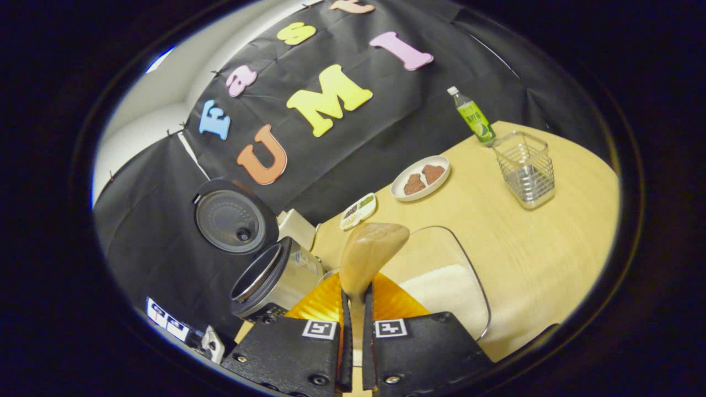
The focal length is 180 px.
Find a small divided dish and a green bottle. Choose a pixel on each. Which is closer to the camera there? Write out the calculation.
Small divided dish: pixel (358, 210), depth ≈ 65.9 cm
Green bottle: pixel (471, 116), depth ≈ 35.0 cm
Comparison: 35.0 < 65.9
Closer: green bottle
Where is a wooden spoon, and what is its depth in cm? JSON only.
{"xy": [370, 251], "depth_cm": 9.7}
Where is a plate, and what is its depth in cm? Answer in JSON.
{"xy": [420, 177], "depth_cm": 55.8}
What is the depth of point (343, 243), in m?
0.55
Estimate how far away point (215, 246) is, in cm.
38.9
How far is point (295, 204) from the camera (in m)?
0.95
